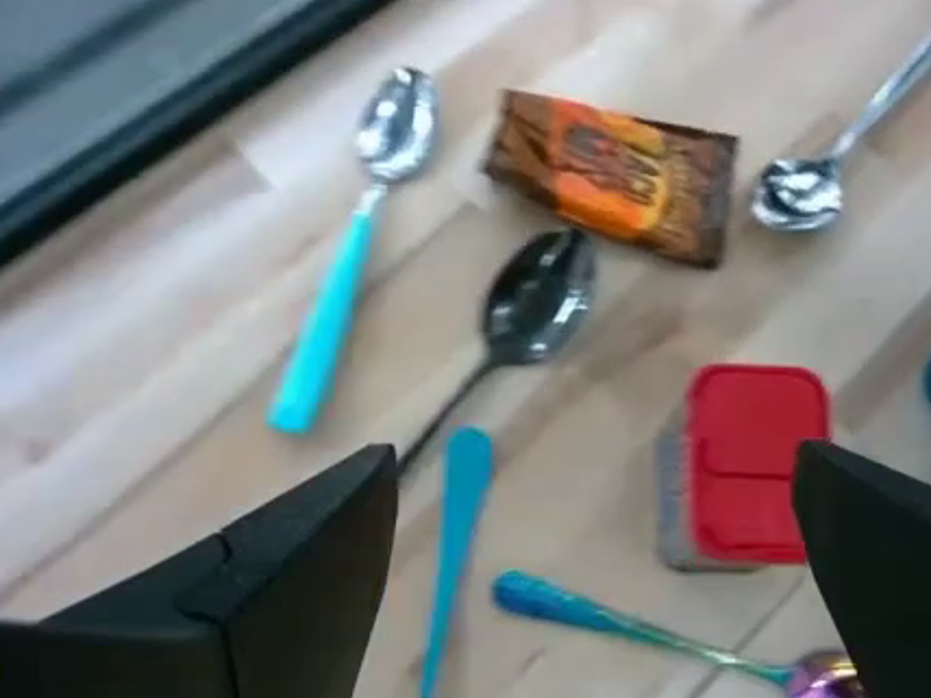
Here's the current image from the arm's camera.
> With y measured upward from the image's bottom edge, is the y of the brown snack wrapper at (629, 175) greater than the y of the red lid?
yes
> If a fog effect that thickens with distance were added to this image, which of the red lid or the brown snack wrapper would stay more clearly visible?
the red lid
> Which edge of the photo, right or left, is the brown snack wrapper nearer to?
right
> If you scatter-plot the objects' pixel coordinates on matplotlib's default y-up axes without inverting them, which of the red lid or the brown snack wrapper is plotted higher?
the red lid
